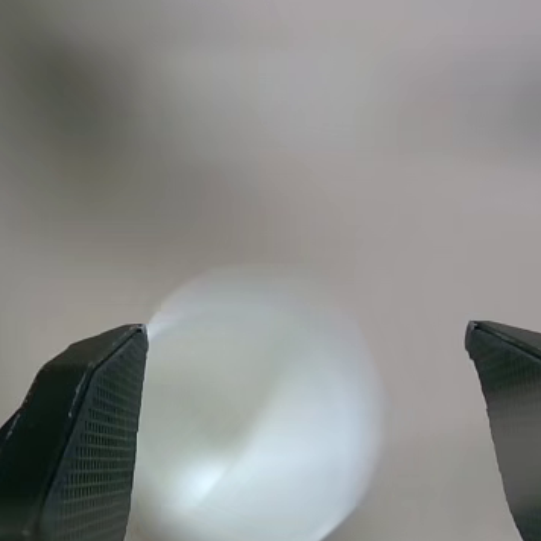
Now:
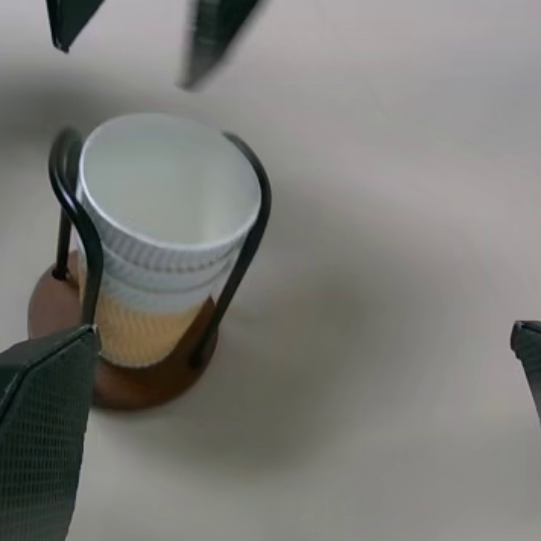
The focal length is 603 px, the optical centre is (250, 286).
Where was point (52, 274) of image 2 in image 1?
out of view
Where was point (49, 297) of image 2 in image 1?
out of view
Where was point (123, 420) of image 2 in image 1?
out of view
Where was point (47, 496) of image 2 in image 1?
on the gripper
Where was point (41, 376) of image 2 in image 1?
on the gripper
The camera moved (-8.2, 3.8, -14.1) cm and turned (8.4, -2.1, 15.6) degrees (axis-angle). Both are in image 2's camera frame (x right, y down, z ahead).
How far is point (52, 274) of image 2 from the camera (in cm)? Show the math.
Match in image 1: out of view, so can't triangulate
Depth by eye ≈ 32.3 cm
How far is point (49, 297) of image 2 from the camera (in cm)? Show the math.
Match in image 1: out of view, so can't triangulate
Depth by eye ≈ 31.6 cm
